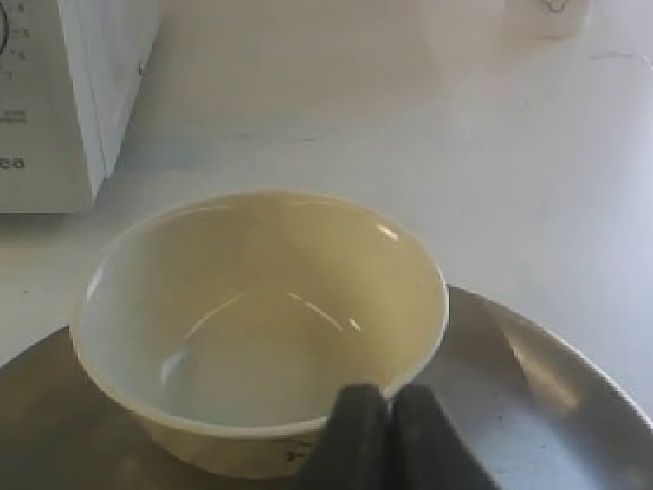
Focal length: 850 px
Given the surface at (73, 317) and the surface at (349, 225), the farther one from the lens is the surface at (349, 225).
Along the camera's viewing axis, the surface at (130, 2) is 501 millimeters out.
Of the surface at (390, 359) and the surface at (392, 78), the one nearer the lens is the surface at (390, 359).
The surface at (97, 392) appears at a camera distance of 335 millimeters.
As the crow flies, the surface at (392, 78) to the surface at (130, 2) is 178 millimeters.
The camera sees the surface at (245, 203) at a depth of 350 millimeters.
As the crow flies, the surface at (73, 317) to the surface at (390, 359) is 115 millimeters.
